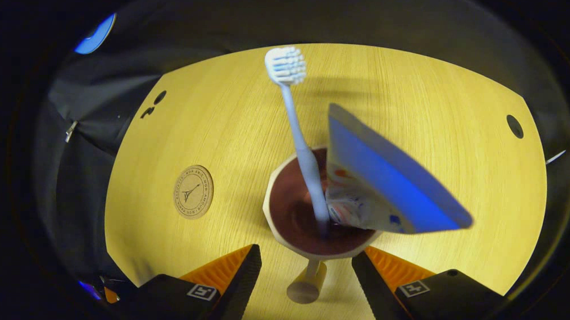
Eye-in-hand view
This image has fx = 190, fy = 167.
> does the cup located at (279, 223) sit closer to the lens than the coaster located at (193, 191) does
(yes/no)
yes
> What's the straight distance from the coaster located at (193, 191) over to the spot at pixel (174, 109), in centimeters? No need to be exact.
It comes to 24 cm.
> Between the spot at pixel (174, 109) and the spot at pixel (266, 197), which is nearer the lens?
The nearer one is the spot at pixel (266, 197).
> Depth of the spot at pixel (285, 302) from the viewer, in centimeters? No need to be exact.
It's 16 cm away.
